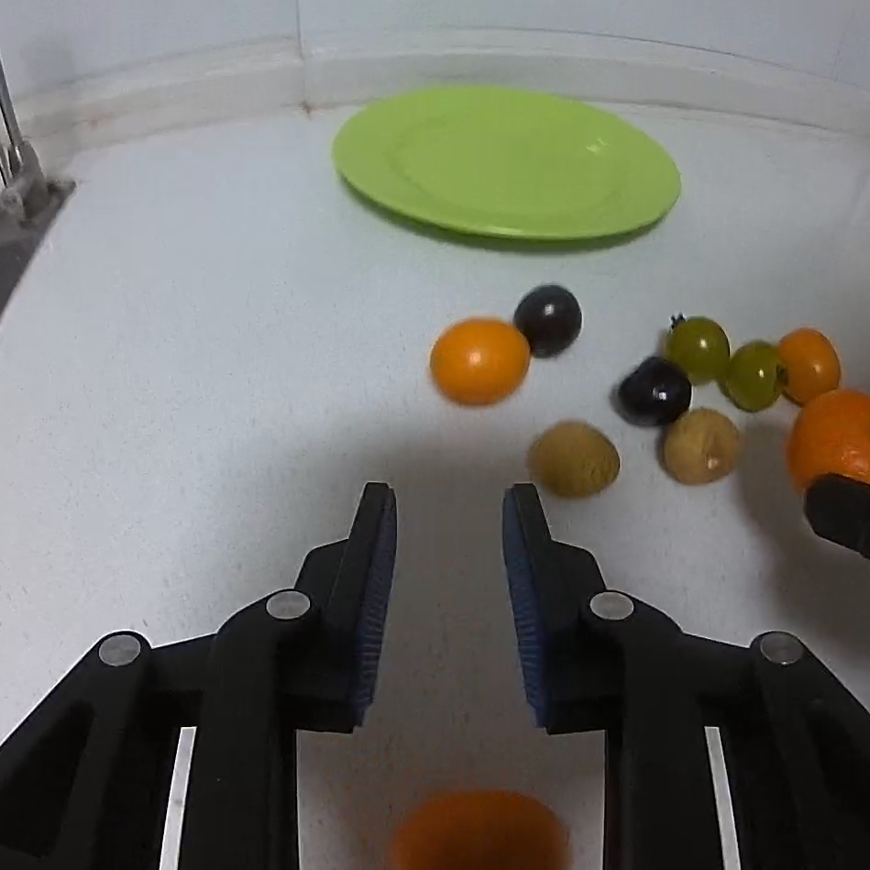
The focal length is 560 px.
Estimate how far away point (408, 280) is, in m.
0.263
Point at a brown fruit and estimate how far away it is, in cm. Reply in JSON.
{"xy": [570, 461], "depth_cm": 17.0}
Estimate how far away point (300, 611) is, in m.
0.071
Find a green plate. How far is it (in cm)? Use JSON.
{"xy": [509, 163], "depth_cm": 34.6}
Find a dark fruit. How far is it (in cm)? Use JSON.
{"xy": [549, 316], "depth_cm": 21.7}
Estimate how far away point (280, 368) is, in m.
0.219
